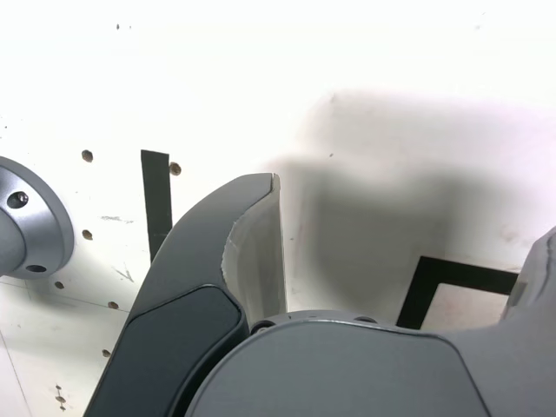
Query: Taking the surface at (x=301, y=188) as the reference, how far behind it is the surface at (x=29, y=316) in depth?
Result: 0.107 m
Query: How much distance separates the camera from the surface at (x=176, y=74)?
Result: 0.197 m
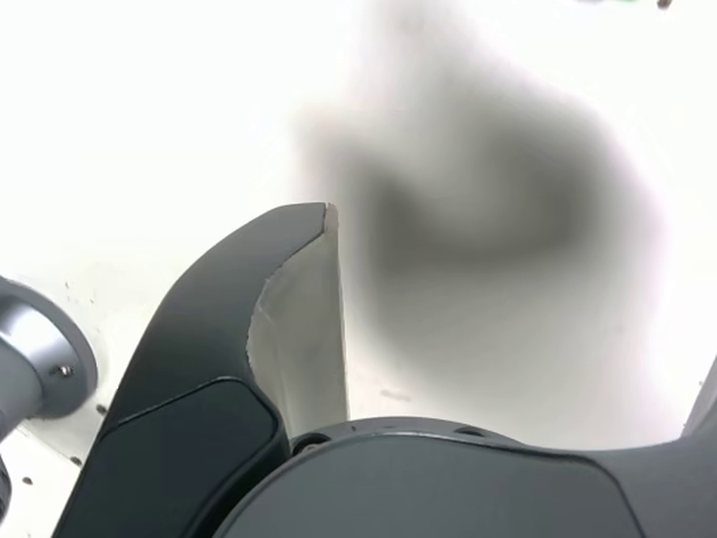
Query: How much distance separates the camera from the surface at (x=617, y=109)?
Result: 0.203 m
